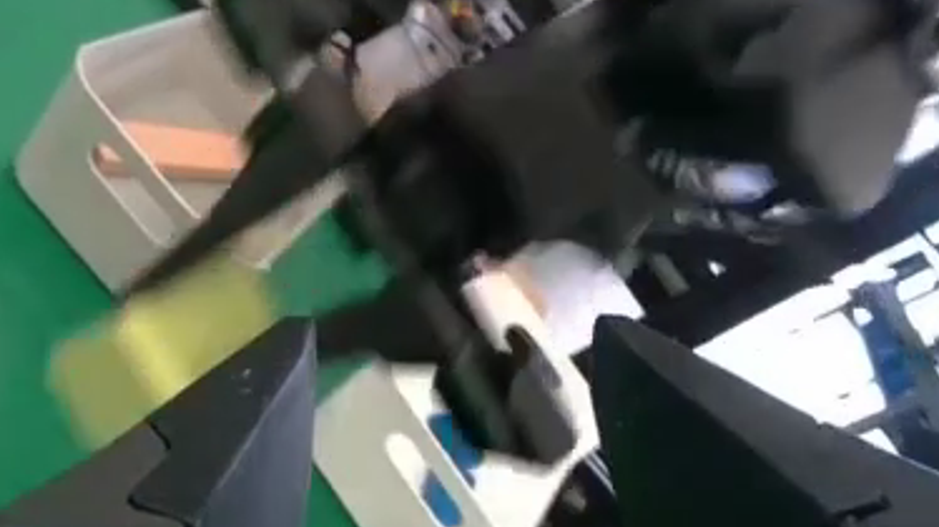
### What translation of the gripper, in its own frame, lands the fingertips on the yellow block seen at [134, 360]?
Left: 0.076 m / down: 0.054 m / forward: 0.097 m.

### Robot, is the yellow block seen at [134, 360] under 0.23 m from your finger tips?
Yes.

